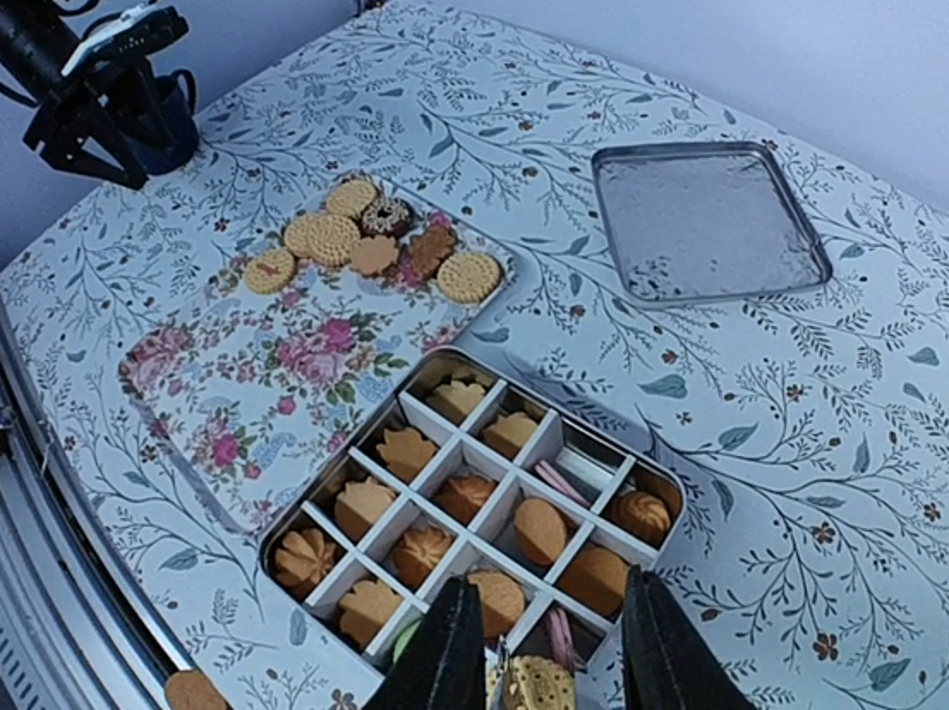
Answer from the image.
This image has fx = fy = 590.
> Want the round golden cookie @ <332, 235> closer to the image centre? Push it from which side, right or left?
left
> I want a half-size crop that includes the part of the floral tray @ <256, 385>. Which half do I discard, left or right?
right
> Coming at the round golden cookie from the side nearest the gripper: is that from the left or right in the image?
right
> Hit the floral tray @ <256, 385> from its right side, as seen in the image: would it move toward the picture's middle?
no
